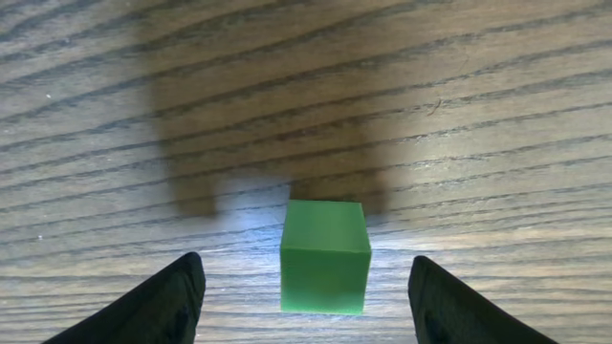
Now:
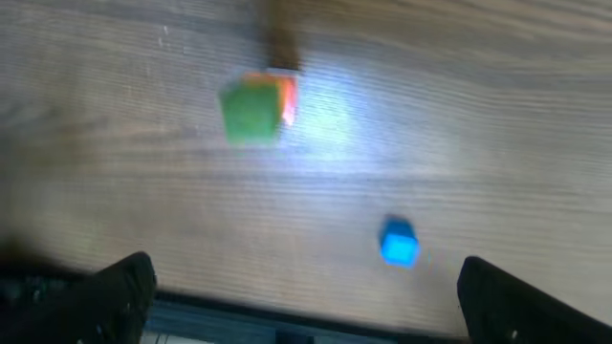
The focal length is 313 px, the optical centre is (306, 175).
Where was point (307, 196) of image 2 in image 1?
out of view
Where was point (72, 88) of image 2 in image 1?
out of view
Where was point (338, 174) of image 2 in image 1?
out of view
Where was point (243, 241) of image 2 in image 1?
out of view
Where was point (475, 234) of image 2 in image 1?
out of view
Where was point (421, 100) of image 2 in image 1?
out of view
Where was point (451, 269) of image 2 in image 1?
out of view
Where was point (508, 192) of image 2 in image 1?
out of view
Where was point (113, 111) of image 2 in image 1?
out of view
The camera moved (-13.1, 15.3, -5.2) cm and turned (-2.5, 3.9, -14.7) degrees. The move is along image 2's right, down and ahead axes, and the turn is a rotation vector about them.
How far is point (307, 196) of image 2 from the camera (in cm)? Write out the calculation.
Match in image 1: out of view, so can't triangulate
Depth: about 26.4 cm
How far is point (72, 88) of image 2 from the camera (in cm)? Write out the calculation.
Match in image 1: out of view, so can't triangulate
Depth: about 24.1 cm
